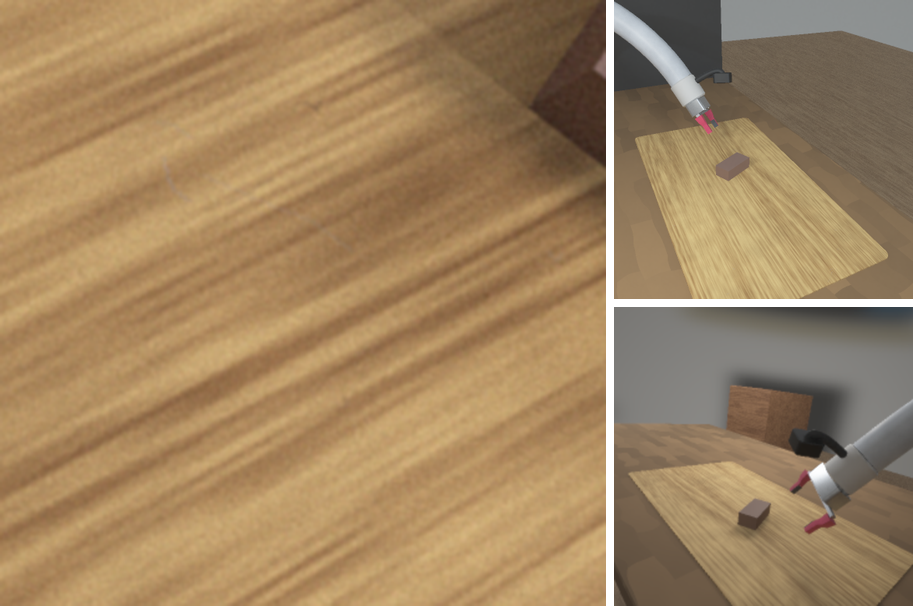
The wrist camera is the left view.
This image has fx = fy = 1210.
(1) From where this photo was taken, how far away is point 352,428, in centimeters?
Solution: 17.6
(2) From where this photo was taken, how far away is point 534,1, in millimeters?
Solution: 184
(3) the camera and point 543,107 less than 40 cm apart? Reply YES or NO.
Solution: YES
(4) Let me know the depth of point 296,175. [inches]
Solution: 7.0
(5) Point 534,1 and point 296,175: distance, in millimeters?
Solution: 47
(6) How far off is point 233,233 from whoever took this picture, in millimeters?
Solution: 175
